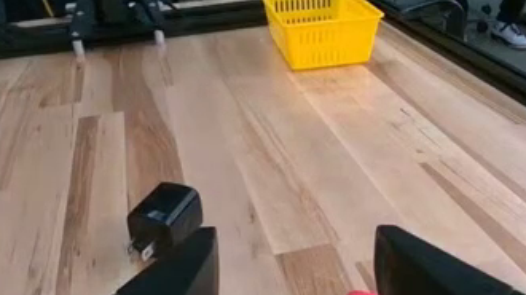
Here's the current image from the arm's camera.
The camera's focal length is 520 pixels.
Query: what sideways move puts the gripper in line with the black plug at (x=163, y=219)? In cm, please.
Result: Left: 6.6 cm.
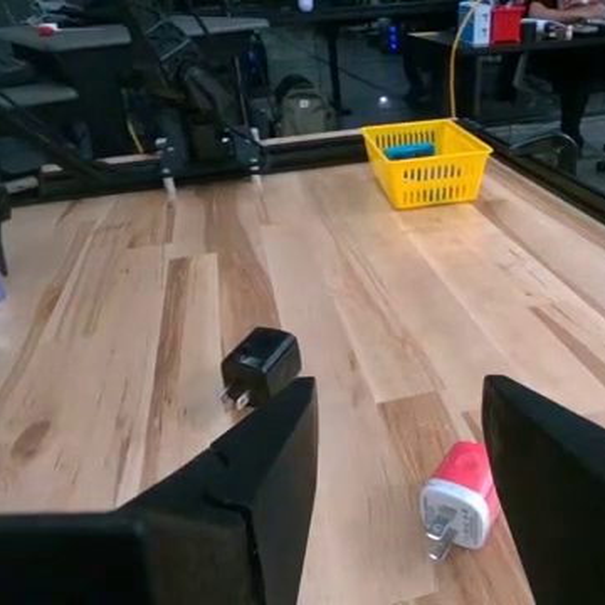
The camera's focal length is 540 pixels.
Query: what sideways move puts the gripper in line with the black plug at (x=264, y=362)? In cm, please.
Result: Left: 6.3 cm.
